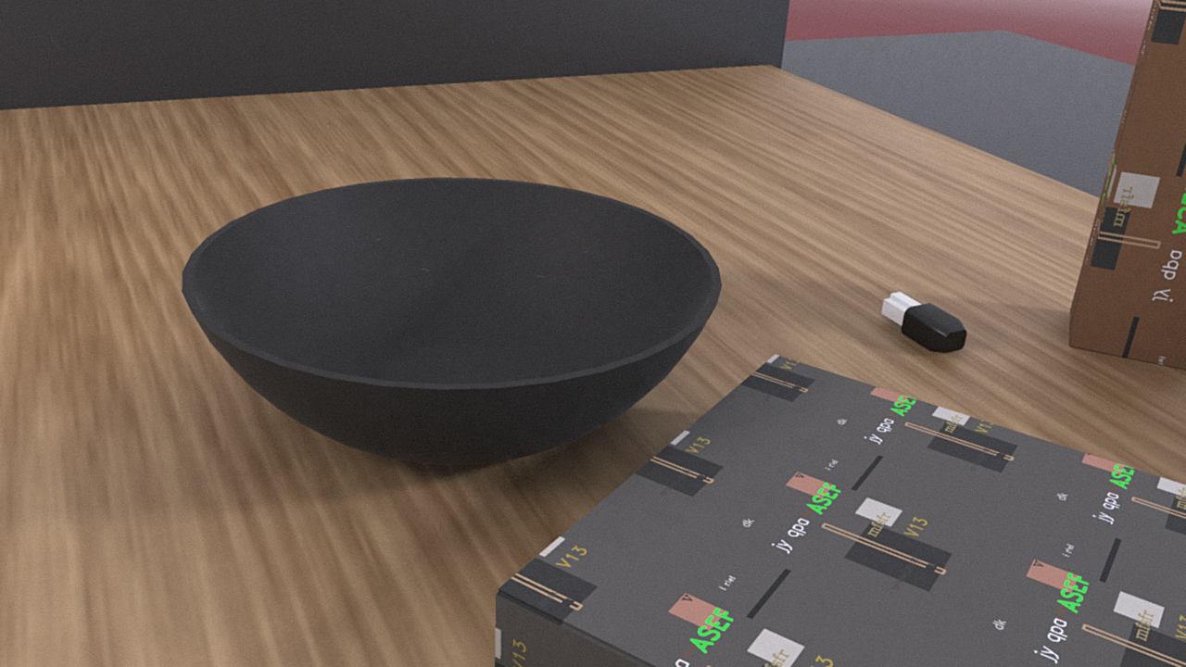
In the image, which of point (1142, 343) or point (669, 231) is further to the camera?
point (1142, 343)

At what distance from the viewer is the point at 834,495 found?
30.6cm

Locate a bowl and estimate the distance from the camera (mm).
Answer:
(451, 312), 435 mm

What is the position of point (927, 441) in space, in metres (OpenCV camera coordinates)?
(0.102, 0.033, 0.335)

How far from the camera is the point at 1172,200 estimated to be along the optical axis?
0.420 m

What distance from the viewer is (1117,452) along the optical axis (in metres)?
0.384

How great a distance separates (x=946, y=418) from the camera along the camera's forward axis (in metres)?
0.348

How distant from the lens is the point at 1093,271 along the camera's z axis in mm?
442

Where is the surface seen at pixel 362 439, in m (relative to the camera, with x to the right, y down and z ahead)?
(-0.067, 0.031, 0.318)

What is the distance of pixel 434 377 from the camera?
399mm

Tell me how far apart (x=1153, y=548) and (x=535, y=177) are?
15.92 inches

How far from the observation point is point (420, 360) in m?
0.410

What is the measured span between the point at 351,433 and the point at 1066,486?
20.6 cm

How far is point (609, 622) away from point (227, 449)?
16.2 cm

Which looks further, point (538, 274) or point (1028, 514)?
point (538, 274)

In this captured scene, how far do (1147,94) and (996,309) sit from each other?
4.52 inches

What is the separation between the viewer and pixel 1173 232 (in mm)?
425

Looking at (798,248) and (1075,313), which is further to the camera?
(798,248)
